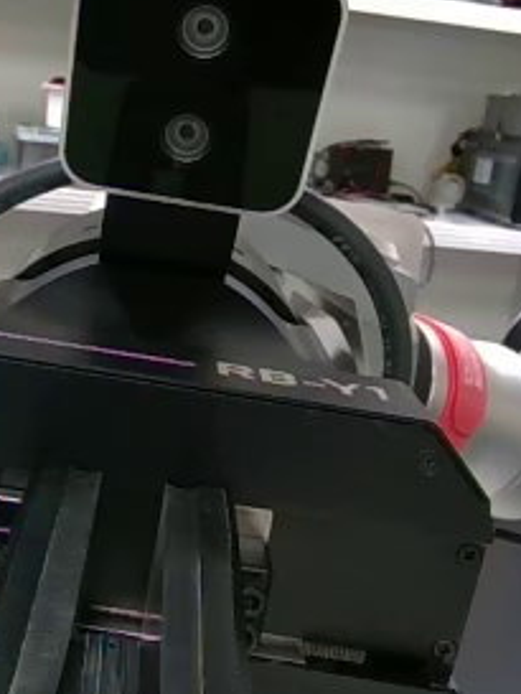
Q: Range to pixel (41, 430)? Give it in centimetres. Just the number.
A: 15.4
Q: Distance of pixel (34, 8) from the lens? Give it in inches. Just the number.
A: 104.4
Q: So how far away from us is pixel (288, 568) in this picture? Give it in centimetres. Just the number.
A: 16.2
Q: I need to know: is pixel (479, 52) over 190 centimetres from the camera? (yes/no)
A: yes
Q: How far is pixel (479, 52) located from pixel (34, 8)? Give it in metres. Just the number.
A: 1.357
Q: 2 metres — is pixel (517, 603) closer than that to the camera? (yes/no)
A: no
